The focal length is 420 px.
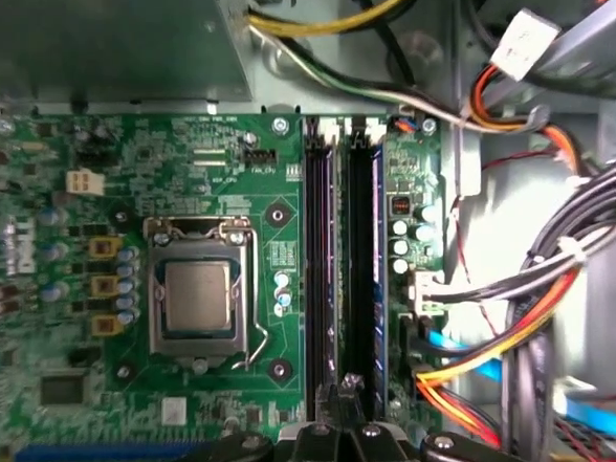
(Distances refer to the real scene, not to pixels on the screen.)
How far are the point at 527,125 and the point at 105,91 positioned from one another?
19.2cm

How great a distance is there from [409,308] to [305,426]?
4.05 inches

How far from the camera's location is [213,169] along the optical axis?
0.203 meters

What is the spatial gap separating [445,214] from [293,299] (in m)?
0.089

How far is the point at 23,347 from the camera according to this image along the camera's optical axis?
199 millimetres

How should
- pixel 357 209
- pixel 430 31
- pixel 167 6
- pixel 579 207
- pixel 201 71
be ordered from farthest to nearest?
1. pixel 430 31
2. pixel 357 209
3. pixel 201 71
4. pixel 579 207
5. pixel 167 6

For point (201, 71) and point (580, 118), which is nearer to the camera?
point (201, 71)

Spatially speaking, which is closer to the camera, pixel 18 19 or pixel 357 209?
pixel 18 19

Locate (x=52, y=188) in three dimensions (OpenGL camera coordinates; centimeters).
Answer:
(-12.3, 2.1, -20.1)

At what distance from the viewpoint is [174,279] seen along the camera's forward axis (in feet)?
0.642

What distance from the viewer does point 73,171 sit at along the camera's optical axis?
200mm

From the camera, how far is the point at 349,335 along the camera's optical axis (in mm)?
200

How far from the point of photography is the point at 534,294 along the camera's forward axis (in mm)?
157

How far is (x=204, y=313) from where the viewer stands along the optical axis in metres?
0.195

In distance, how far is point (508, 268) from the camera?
0.722 feet

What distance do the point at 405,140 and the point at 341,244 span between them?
6.0 centimetres

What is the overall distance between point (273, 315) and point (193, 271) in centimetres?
4.4

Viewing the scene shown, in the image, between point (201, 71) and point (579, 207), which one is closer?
point (579, 207)

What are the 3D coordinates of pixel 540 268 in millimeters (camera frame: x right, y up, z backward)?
(87, -14, -153)

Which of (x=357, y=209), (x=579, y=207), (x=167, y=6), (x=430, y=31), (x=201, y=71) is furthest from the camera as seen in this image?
(x=430, y=31)

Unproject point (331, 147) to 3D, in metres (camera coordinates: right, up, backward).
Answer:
(0.011, 0.038, -0.188)

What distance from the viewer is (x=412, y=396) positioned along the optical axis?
20.3 cm

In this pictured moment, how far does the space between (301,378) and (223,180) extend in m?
0.104
